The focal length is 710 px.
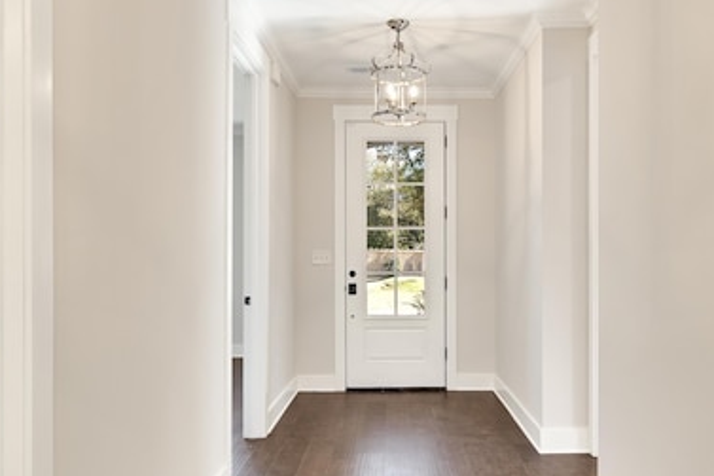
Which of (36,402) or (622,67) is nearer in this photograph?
(36,402)

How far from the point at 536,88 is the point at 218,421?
9.05 feet

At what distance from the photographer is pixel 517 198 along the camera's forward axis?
5101 millimetres

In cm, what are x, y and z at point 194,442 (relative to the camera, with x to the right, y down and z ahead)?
(-68, 87, 301)

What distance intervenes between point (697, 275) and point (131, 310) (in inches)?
69.5

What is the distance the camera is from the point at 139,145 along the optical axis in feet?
7.90

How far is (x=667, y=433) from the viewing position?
2252mm

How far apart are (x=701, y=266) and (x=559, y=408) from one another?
2.42 m

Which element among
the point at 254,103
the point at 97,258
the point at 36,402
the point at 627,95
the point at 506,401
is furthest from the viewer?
the point at 506,401

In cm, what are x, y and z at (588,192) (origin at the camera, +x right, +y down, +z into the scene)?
(140, -27, 421)

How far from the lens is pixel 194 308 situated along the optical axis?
120 inches

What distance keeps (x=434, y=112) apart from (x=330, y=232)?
54.6 inches

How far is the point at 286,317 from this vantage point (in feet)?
18.8

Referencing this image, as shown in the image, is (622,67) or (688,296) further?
(622,67)

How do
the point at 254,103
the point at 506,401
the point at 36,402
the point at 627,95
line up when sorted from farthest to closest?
the point at 506,401 → the point at 254,103 → the point at 627,95 → the point at 36,402

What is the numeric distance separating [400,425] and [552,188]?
1.97m

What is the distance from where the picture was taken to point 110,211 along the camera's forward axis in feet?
7.13

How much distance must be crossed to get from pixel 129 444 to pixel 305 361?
3946 mm

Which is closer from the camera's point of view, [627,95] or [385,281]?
[627,95]

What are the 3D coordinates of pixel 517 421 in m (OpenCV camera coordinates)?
(1.15, 1.31, 4.94)

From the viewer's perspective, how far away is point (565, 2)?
4.07 metres

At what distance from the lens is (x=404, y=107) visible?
485 cm

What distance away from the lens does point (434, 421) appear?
503cm
